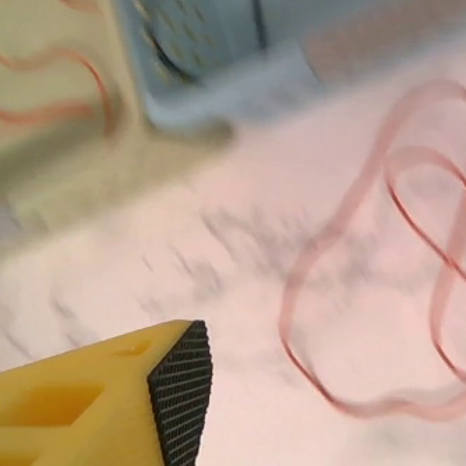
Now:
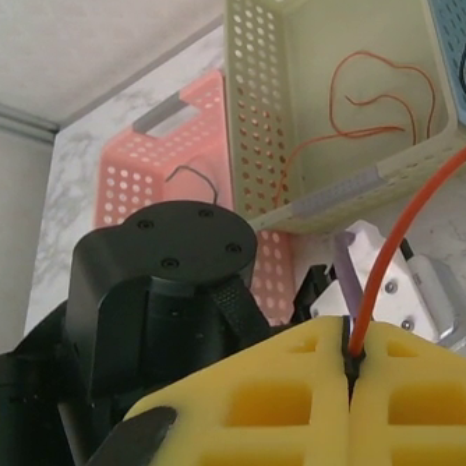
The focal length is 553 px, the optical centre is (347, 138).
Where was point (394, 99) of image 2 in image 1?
[73, 56]
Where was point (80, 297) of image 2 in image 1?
moved
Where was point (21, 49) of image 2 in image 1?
out of view
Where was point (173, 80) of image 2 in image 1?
out of view
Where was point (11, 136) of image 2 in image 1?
out of view
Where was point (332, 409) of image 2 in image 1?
on the gripper
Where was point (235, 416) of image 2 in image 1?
on the gripper
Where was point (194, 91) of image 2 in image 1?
out of view
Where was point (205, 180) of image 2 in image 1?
out of view
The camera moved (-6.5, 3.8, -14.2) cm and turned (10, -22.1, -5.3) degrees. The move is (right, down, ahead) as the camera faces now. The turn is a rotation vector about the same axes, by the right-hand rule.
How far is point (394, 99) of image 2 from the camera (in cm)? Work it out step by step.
Match in image 1: (73, 56)
Lens distortion: small
Without the rotation = (73, 56) rotated by (-10, 22.1, 5.3) degrees = (311, 145)
Disparity in x = 311 - 394 = -83 px
Pixels from centre = 311 - 347 = -36 px
Depth = (focal length * move right - pixels from centre * move ahead) / disparity = (553 * (-6.5) - (-36) * (-14.2)) / (-83) = (-3594.5 - 511.2) / (-83) = -4105.7 / (-83) = 49.5 cm
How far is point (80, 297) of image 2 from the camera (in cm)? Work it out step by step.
Match in image 1: it moved, so can't triangulate
Depth by eye: about 21.3 cm
